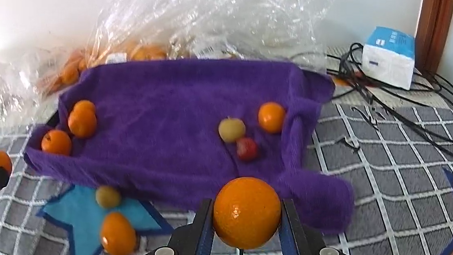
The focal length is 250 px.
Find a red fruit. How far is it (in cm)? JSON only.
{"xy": [247, 148], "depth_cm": 24.0}
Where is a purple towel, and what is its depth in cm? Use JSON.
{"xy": [156, 144], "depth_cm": 27.1}
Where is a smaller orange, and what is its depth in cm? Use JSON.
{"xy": [272, 113], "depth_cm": 26.3}
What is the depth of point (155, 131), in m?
0.28
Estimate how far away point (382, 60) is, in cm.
33.9
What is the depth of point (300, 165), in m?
0.21
